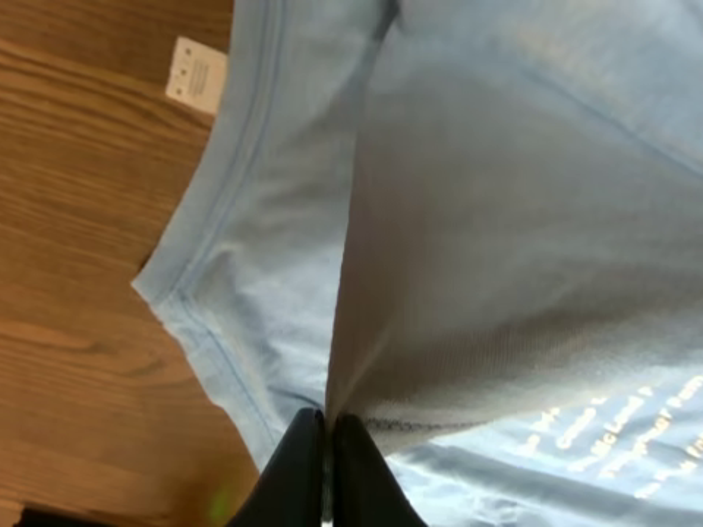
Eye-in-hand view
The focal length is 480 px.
[request] what is distance of the spot at pixel [339, 212] to the camera
In cm, please. Leave out the unit.
[reply] 22.8
[request] Please compare the spot at pixel [495, 56] and the spot at pixel [488, 451] and say which is nearer to the camera.
[reply] spot at pixel [495, 56]
[request] Which is closer to the camera if you compare the spot at pixel [318, 158] and the spot at pixel [195, 496]?
[reply] spot at pixel [318, 158]
[request] Tell me the distance from the camera to the spot at pixel [331, 158]. In cm, please. Leave out the unit.
[reply] 21.5
[request] how far away is the spot at pixel [136, 136] from the camera in this shot
In cm, please. Leave out the unit.
[reply] 21.4
